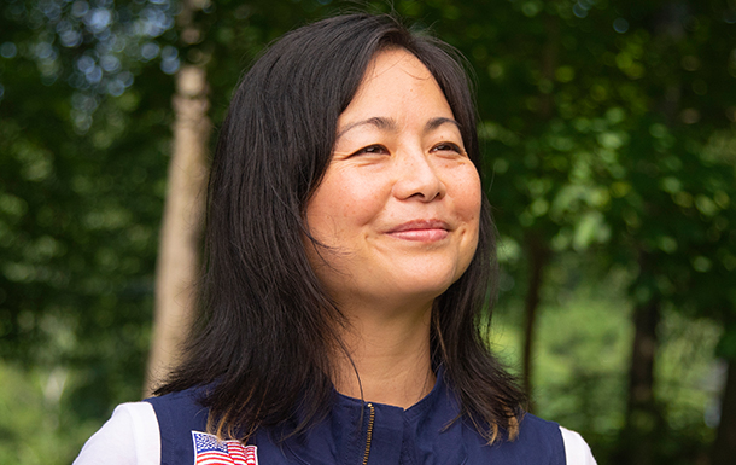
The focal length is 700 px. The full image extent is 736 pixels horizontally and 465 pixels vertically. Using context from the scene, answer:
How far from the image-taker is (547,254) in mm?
4793

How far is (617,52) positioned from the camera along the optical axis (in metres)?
4.99

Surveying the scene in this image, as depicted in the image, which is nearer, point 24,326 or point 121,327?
point 24,326

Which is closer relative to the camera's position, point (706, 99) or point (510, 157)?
point (510, 157)

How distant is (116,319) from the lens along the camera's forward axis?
1062 centimetres

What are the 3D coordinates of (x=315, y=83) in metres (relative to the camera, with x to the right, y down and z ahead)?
(-0.11, -0.31, 1.46)

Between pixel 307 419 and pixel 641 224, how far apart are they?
2.94 meters

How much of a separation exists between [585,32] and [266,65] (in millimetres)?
3585

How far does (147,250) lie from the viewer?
1029 cm

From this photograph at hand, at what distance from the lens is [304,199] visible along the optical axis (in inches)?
56.2

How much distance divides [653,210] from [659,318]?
14.3ft

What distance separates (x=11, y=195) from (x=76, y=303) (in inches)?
101

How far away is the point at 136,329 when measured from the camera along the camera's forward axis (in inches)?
428

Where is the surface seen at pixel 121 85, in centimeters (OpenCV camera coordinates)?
(-196, -117, 558)

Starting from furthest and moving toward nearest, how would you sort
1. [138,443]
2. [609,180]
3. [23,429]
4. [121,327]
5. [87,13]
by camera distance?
[23,429] → [121,327] → [87,13] → [609,180] → [138,443]

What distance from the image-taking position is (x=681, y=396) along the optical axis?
9984mm

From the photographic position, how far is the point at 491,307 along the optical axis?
6.14 ft

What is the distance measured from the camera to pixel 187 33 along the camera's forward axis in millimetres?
4227

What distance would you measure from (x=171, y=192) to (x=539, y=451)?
5.51 m

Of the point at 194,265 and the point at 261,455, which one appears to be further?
the point at 194,265

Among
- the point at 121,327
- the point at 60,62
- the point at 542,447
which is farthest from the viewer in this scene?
the point at 121,327

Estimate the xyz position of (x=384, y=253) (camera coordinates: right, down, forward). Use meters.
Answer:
(0.03, 0.04, 1.37)

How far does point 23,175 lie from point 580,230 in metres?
6.25
